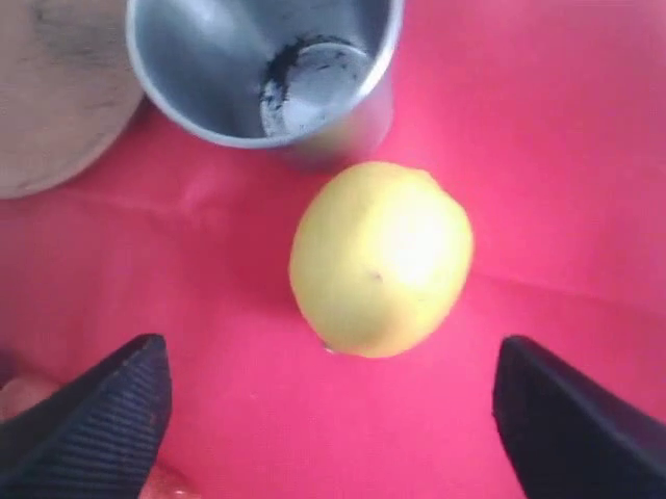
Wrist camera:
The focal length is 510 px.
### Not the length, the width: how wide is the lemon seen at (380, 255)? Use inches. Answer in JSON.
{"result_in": 2.3}

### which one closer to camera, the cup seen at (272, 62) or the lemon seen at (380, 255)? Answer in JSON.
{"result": "lemon"}

